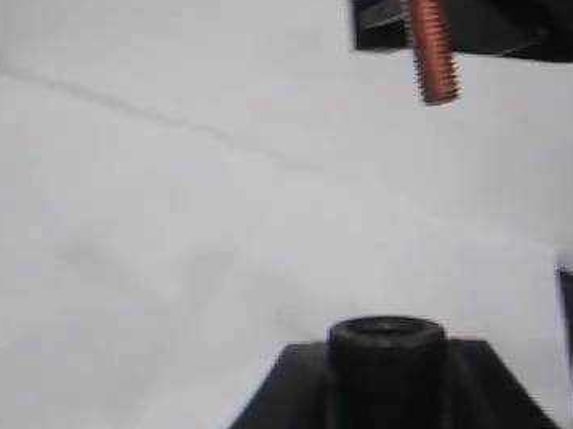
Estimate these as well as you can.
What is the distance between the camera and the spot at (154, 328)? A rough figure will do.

About 22 in from the camera.

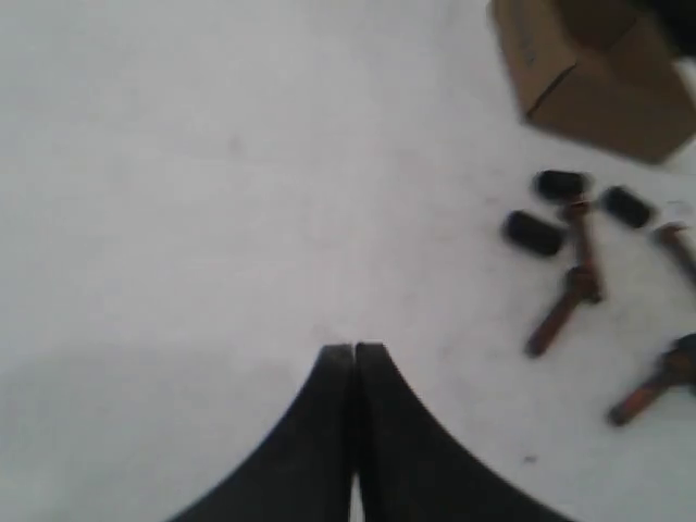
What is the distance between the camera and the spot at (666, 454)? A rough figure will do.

About 13 in from the camera.

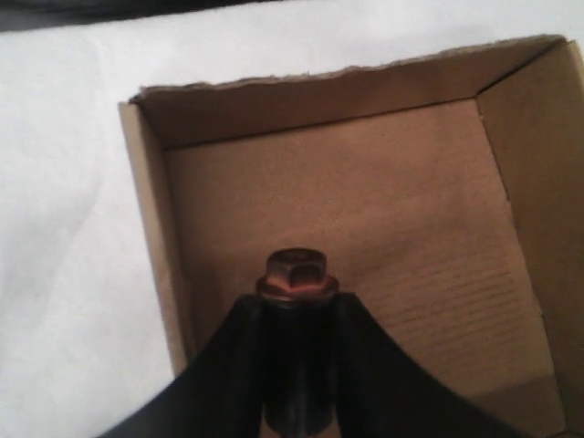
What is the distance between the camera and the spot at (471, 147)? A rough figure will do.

About 8 in from the camera.

